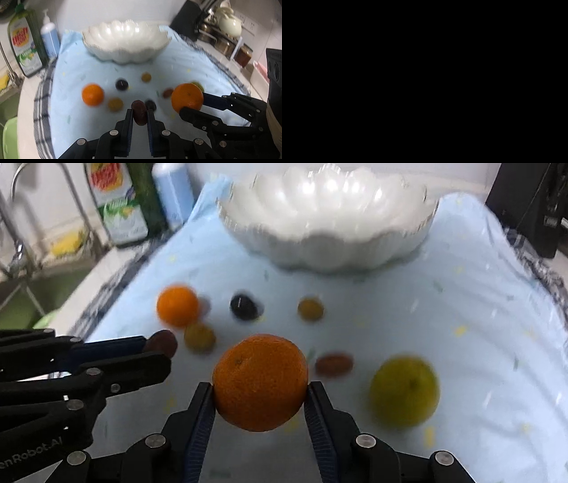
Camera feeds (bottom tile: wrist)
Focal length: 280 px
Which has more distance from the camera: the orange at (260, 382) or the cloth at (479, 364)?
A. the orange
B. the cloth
B. the cloth
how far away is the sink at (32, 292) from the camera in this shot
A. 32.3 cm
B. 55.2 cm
B. 55.2 cm
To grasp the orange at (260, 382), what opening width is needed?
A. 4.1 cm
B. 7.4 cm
A. 4.1 cm
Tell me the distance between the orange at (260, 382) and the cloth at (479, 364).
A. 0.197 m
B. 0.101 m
A. 0.197 m
